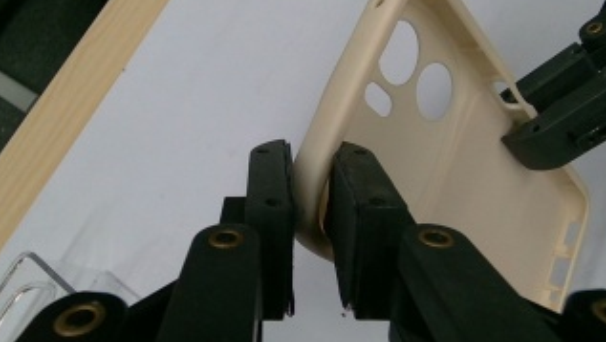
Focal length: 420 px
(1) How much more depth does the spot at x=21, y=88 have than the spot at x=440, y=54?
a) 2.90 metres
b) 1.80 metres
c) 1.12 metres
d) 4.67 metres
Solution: c
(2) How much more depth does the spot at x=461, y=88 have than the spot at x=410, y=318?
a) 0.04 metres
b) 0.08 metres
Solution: b
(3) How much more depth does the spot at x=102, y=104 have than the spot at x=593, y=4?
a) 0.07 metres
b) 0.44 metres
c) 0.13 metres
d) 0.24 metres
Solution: a
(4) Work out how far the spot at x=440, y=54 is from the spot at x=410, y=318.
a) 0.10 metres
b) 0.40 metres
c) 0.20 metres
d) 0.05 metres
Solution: a
